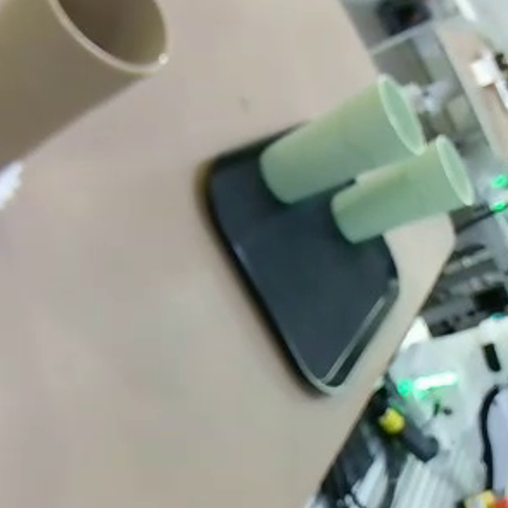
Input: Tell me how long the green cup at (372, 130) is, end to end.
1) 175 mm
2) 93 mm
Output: 1)
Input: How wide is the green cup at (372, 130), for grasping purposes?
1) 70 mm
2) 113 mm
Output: 1)
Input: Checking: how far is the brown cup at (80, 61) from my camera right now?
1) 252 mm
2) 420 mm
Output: 1)
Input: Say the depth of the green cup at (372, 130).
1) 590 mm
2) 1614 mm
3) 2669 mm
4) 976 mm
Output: 1)
